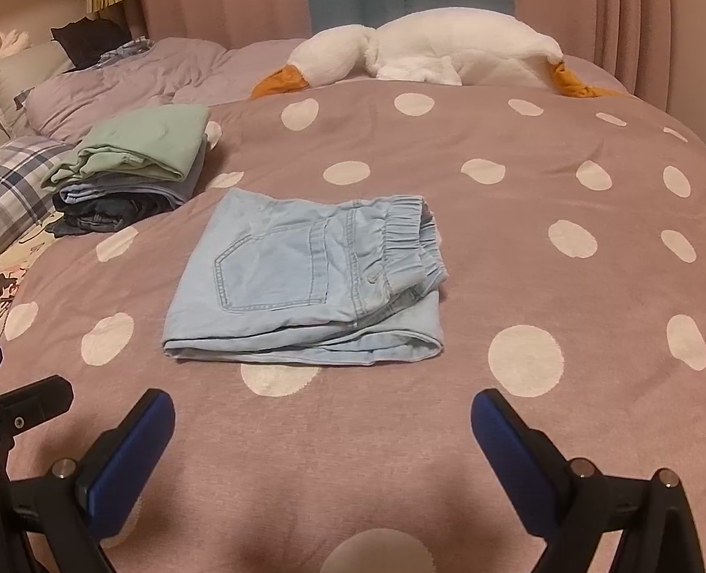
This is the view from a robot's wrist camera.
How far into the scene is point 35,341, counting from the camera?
From where the picture was taken, point 35,341 is about 29.4 centimeters away.

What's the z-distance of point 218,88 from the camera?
From where the picture was taken, point 218,88 is about 81.0 centimeters away.

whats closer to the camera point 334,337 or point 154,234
Looking at point 334,337 and point 154,234, the camera sits closer to point 334,337.

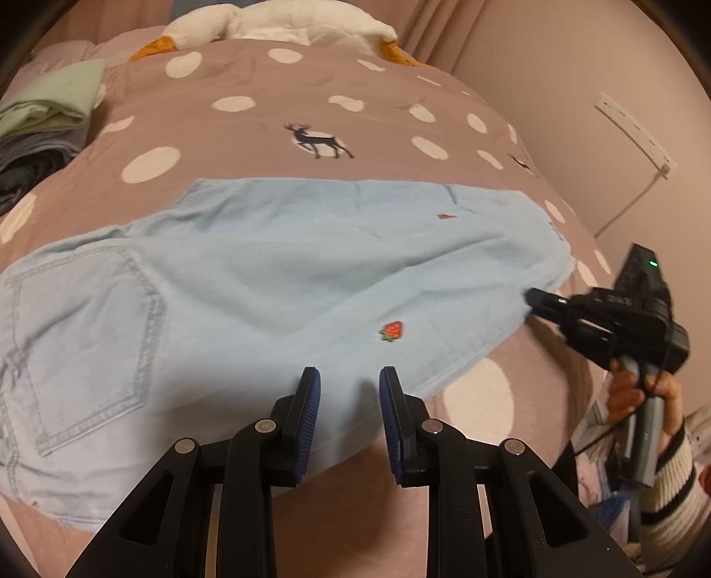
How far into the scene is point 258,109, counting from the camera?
From where the picture was taken, point 258,109 is about 31.0 centimeters away.

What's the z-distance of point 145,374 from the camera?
From where the picture was taken, point 145,374 is about 10.3 centimeters away.

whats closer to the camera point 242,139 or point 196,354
Looking at point 242,139 and point 196,354, the camera sits closer to point 196,354.

